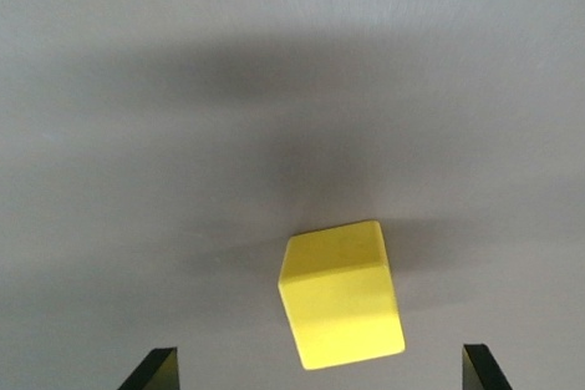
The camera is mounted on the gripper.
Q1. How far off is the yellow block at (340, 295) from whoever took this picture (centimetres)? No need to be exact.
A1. Roughly 22 cm.

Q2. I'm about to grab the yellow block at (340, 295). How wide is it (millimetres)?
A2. Roughly 50 mm.

